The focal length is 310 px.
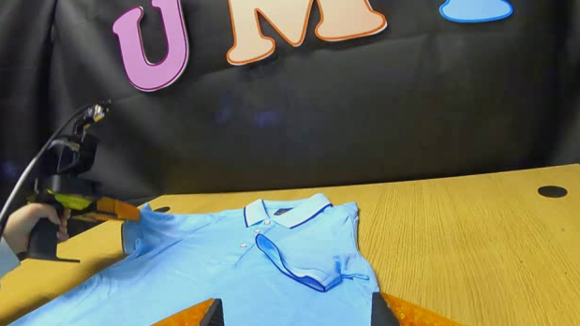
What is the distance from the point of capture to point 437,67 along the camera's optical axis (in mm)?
523

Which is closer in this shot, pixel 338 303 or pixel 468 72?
pixel 338 303

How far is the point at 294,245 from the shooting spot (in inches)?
15.75

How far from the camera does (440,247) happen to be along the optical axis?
0.326m

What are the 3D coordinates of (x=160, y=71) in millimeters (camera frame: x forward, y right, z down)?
(702, -338, -273)

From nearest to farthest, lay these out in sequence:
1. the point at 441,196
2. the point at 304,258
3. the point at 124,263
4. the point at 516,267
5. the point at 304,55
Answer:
the point at 516,267
the point at 304,258
the point at 124,263
the point at 441,196
the point at 304,55

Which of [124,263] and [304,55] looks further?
[304,55]

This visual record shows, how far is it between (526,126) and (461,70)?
20.0 centimetres

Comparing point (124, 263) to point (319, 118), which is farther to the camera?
point (319, 118)

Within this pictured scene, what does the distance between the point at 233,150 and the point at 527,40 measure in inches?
29.47

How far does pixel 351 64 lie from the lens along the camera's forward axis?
1.899 feet

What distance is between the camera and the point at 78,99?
0.829 m

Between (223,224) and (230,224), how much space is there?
0.012 m

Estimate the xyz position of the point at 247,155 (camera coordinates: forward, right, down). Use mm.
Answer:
(718, -102, -22)

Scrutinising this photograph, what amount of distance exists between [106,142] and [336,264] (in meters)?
0.862

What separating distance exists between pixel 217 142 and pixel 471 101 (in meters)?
0.594

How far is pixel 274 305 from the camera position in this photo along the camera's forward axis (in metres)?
0.280

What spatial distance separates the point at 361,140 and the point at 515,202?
1.134ft

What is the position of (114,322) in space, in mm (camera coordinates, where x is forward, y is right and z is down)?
(256, -205, 207)

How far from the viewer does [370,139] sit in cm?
61.4

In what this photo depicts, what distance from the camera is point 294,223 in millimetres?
484

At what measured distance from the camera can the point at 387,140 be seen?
1.980 ft

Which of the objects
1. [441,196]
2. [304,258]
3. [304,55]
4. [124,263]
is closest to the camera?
[304,258]
